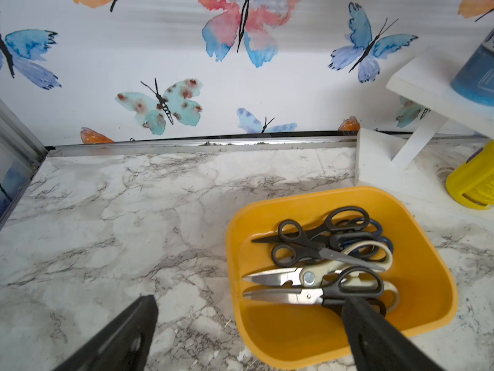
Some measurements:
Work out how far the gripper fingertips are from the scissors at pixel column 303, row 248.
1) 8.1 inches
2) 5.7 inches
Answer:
1
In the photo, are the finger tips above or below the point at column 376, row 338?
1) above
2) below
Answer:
1
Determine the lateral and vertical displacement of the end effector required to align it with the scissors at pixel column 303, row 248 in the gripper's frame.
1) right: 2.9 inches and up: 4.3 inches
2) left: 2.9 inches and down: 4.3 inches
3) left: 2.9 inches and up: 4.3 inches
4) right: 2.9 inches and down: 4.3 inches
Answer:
4
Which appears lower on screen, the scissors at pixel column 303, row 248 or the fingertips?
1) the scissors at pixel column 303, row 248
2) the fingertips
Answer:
2
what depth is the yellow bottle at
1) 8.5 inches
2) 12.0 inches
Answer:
2
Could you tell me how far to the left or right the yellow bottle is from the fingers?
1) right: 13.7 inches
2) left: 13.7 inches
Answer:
1
